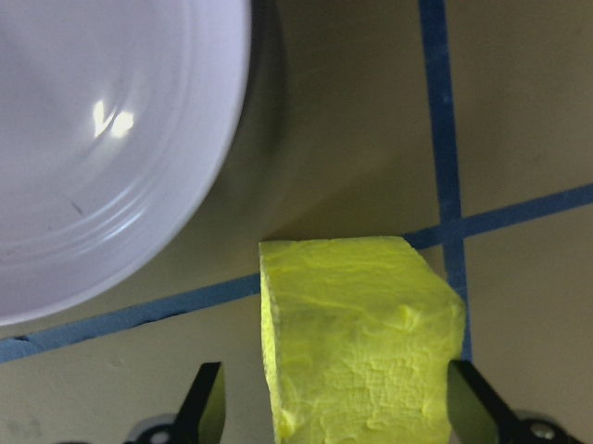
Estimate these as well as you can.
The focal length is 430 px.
The distance between the camera and the surface at column 552, row 365 comes out to 9.0 in.
Measured point to point, the surface at column 381, row 23 and the surface at column 408, row 274 are 3.6 in apart.
The distance from the camera to the surface at column 408, row 274 is 5.9 in.
The Euclidean distance from the surface at column 297, row 379 to the surface at column 402, row 404 measures 1.5 in.
The estimated depth of the surface at column 402, row 404 from the camera is 5.6 in.
Between the surface at column 297, row 379 and the surface at column 381, row 23, the one more in the foreground is the surface at column 297, row 379.
Of the surface at column 400, row 60 and the surface at column 554, row 371, the more distant from the viewpoint is the surface at column 554, row 371.
